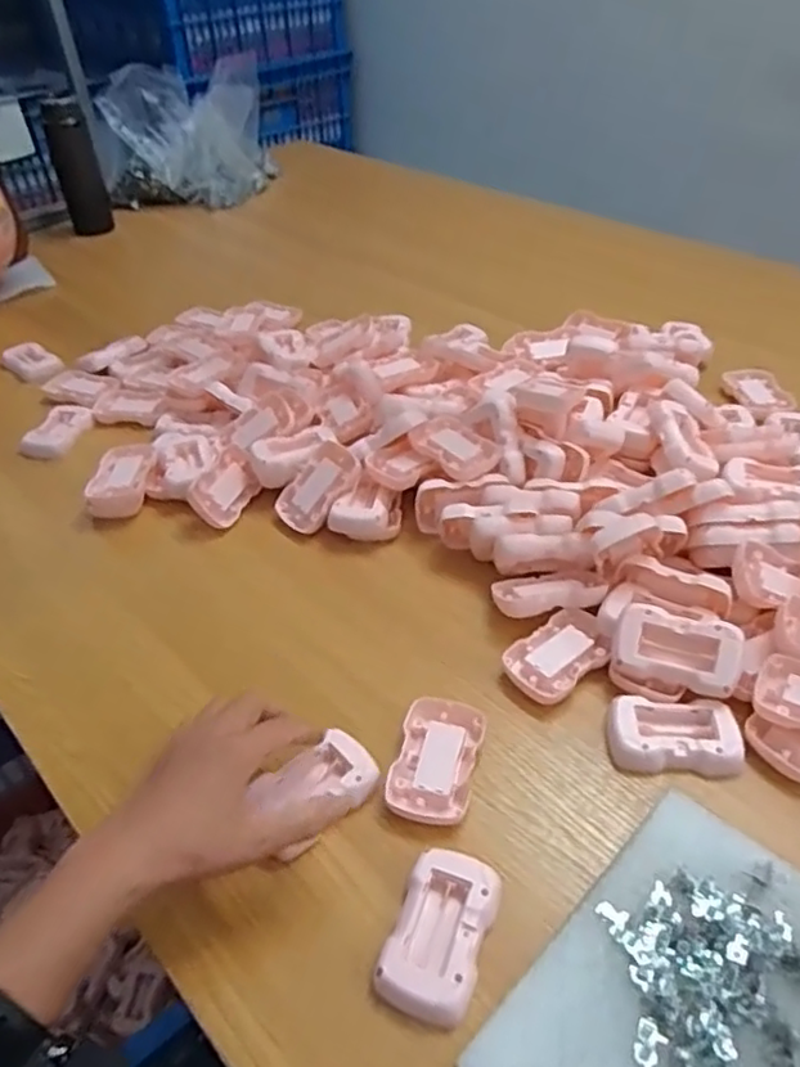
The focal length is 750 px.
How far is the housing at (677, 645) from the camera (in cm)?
53.3
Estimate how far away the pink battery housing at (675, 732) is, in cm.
51.2
